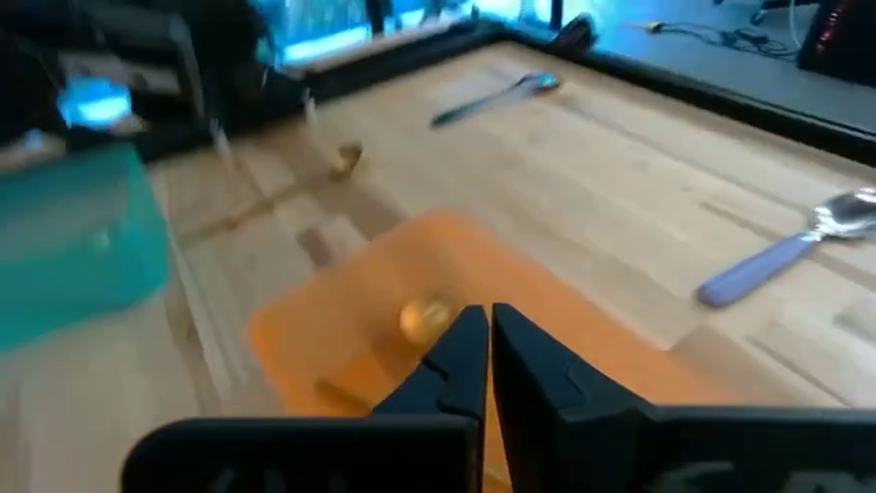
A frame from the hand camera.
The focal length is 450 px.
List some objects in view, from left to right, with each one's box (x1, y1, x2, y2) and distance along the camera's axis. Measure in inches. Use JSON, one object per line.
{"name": "teal plastic bin", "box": [0, 145, 168, 351], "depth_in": 11.4}
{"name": "orange cutting board", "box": [249, 211, 738, 489], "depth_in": 11.0}
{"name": "spoon with dark handle", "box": [431, 73, 561, 127], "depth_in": 20.5}
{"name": "spoon with purple handle", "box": [697, 188, 876, 308], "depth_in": 12.4}

